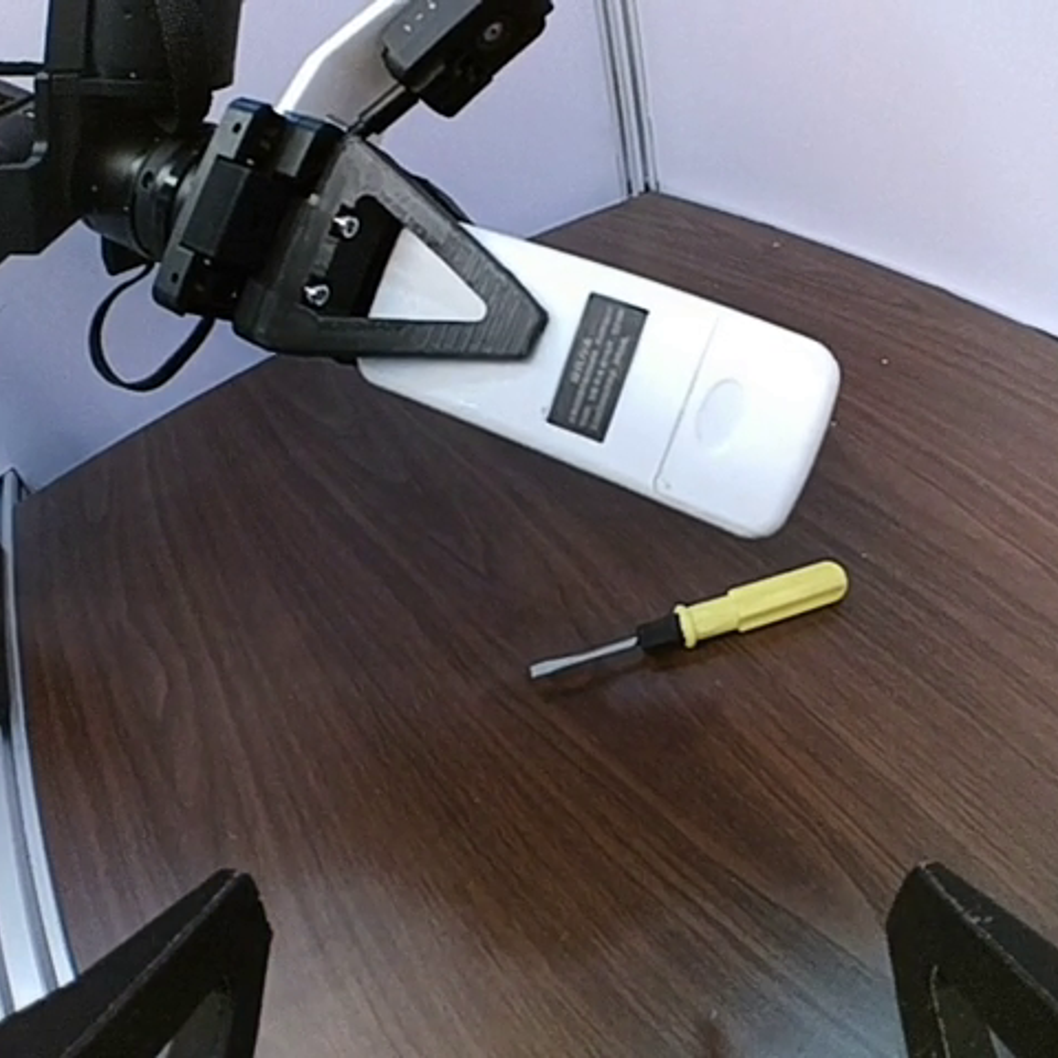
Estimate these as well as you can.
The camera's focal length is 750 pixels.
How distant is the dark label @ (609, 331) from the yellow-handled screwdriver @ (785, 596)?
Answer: Around 17.5cm, point to point.
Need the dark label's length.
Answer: Around 3.6cm long.
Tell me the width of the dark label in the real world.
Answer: My estimate is 1.5cm.
